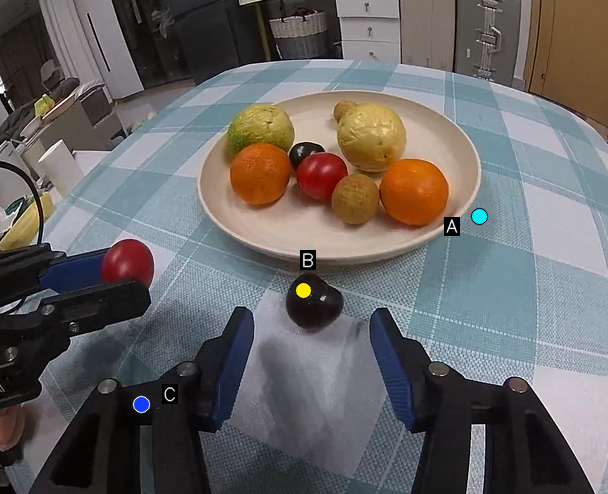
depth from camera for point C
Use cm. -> 6.1
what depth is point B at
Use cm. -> 12.1
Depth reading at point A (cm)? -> 15.7
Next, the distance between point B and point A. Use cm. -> 12.6
